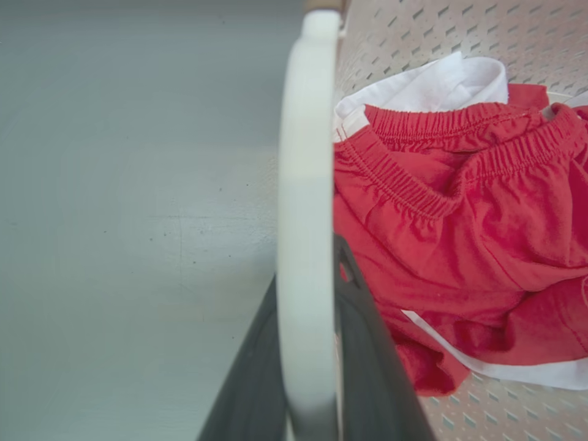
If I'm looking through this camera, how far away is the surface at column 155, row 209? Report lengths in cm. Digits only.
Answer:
20.8
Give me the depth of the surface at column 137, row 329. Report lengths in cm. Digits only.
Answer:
21.1
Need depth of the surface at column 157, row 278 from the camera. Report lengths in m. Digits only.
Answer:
0.210
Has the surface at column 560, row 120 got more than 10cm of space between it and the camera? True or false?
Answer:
true
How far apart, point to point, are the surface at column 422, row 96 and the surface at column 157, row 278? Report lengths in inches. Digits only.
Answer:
8.1
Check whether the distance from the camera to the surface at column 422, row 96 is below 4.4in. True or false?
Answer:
false
